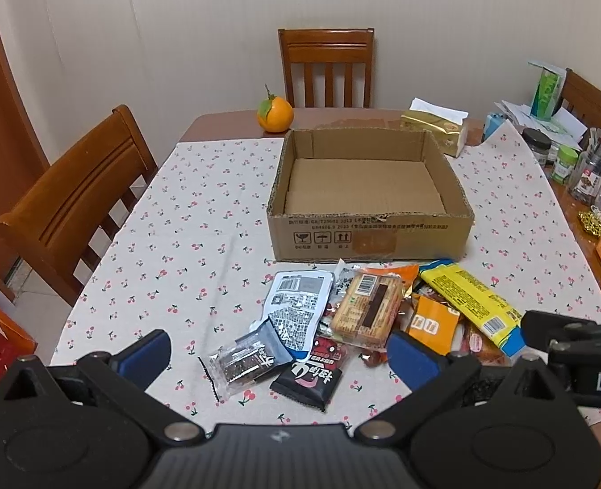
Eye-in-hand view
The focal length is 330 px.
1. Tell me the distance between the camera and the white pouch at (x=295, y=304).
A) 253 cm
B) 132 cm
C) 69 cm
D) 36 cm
D
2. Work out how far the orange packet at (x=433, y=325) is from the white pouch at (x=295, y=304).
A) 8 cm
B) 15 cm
B
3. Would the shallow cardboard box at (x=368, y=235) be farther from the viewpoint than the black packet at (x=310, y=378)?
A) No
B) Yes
B
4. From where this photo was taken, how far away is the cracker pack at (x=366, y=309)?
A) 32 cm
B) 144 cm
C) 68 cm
A
